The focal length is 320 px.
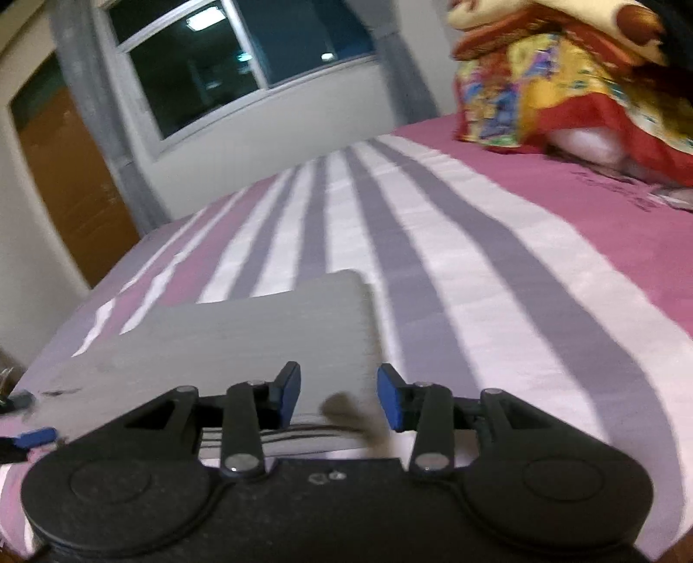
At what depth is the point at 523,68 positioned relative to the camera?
1.372 feet

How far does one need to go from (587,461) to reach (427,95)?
2.15 m

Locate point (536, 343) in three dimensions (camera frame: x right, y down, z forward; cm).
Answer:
(13.4, 3.2, 19.0)

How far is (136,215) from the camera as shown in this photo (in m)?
1.81

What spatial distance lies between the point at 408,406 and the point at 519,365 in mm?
127

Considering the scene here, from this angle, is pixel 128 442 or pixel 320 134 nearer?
pixel 128 442

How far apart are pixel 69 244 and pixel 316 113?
2.24 meters

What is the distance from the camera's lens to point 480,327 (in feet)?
0.73

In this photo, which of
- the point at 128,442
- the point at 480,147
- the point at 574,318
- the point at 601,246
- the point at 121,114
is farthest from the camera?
the point at 121,114

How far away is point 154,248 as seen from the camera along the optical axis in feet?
3.23

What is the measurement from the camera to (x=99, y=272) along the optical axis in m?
2.13

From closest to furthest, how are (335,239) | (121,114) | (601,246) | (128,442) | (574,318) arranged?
(128,442) < (574,318) < (601,246) < (335,239) < (121,114)

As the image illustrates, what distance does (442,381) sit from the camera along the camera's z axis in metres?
0.20

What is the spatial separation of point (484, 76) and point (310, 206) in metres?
0.53

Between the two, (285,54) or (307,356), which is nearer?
(307,356)

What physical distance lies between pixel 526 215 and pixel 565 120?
22.6 cm

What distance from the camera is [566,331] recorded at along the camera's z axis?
7.30 inches

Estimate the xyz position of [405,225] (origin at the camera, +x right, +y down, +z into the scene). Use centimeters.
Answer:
(8.3, -9.1, 40.4)

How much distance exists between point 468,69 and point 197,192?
1.85 metres

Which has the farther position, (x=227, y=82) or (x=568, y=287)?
(x=227, y=82)

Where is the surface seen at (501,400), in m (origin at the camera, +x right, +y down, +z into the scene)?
(0.047, 0.031, 0.083)

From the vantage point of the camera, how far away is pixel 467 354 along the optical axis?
208mm

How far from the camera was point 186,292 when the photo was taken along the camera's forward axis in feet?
1.62
